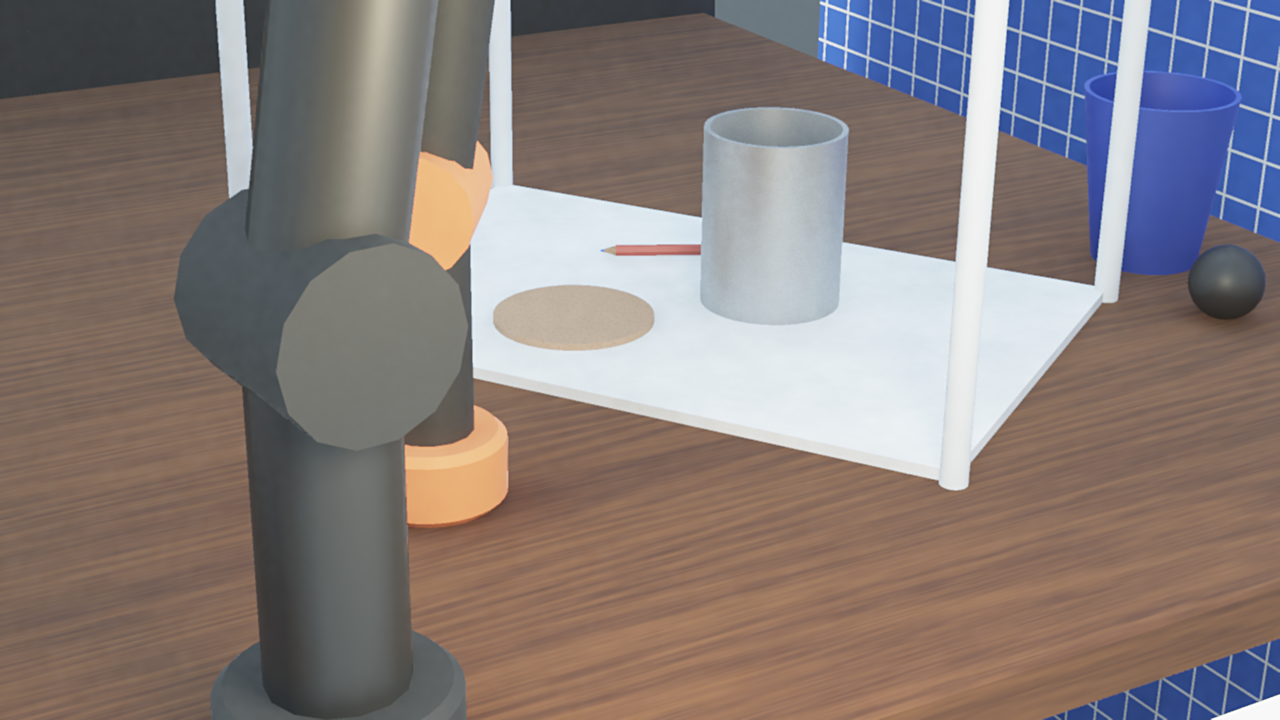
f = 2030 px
**Question:** Could you estimate how far the coaster at (x=573, y=317) is from the camera?
(a) 11.2 inches
(b) 44.4 inches
(c) 22.3 inches
**Answer:** (b)

**Question:** distance from camera to the mug at (x=772, y=215)?
(a) 27.7 inches
(b) 43.5 inches
(c) 17.6 inches
(d) 68.4 inches
**Answer:** (b)

**Question:** Determine the distance from the coaster at (x=573, y=317) to the ball at (x=1226, y=282).
(a) 24.7 inches
(b) 14.4 inches
**Answer:** (b)

**Question:** Estimate the camera's range to the spot at (x=539, y=718).
(a) 14.4 inches
(b) 20.9 inches
(c) 44.5 inches
(d) 30.5 inches
**Answer:** (d)

